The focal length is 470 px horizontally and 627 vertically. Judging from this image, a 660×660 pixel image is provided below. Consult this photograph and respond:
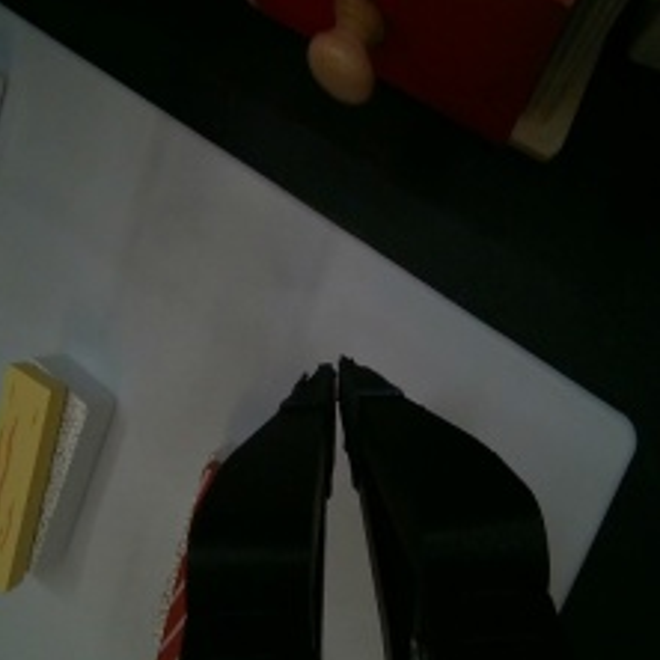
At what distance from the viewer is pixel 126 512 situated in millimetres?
229

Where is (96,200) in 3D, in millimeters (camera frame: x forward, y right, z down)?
(232, -119, -49)

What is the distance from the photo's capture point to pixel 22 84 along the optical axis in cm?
24.1

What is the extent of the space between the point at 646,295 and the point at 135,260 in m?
0.225

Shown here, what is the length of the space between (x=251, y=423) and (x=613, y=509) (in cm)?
15.4

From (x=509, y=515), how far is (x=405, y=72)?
142 millimetres

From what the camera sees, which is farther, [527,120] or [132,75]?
[132,75]

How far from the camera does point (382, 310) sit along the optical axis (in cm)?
20.3

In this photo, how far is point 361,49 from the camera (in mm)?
149

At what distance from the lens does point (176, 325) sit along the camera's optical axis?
222mm

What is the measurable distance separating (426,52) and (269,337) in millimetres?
110

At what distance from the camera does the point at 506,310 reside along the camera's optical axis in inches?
7.72

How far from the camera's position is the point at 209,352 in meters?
0.219

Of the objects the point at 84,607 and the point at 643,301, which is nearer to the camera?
the point at 643,301

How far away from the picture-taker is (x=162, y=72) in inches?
9.00

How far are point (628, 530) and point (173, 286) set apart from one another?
8.31 inches

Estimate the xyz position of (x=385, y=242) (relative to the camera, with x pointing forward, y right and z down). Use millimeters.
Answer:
(206, 24, -29)

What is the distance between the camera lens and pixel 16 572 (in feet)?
0.678

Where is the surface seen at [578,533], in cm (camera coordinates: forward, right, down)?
(18.7, 9.8, 6.0)

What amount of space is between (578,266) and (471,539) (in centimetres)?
14.9

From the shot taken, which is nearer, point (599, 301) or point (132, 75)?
point (599, 301)
